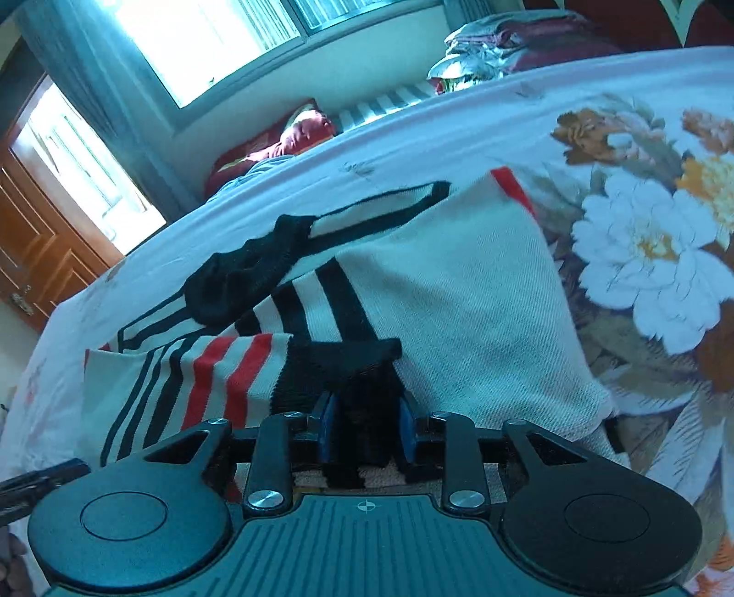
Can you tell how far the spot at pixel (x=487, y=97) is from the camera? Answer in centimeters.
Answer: 35 cm.
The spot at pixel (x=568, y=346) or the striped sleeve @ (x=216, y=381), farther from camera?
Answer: The striped sleeve @ (x=216, y=381).
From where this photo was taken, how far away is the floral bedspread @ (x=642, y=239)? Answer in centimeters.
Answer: 16 cm.
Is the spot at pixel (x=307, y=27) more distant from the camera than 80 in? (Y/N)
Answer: N.
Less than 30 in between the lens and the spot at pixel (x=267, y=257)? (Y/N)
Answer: Y.
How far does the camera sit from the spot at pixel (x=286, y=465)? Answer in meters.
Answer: 0.07 m.
